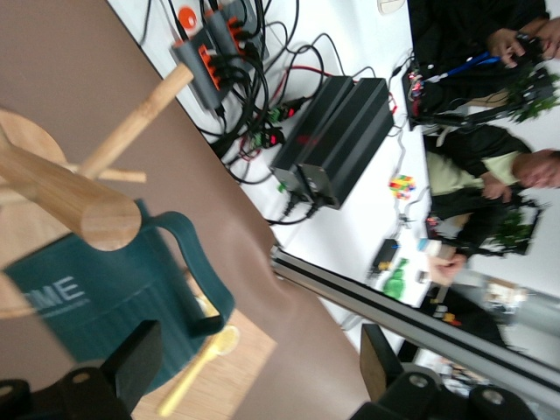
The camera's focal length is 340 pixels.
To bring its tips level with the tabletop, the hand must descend 33.4 cm.
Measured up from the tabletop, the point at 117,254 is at 26.6 cm.
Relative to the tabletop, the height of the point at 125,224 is 29.0 cm.
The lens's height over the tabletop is 42.8 cm.
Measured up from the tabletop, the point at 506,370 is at 42.6 cm.
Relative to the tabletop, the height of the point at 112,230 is 29.1 cm.
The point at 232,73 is 3.3 cm above the tabletop.
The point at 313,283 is 11.4 cm above the tabletop.
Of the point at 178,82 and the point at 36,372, the point at 36,372 is lower.
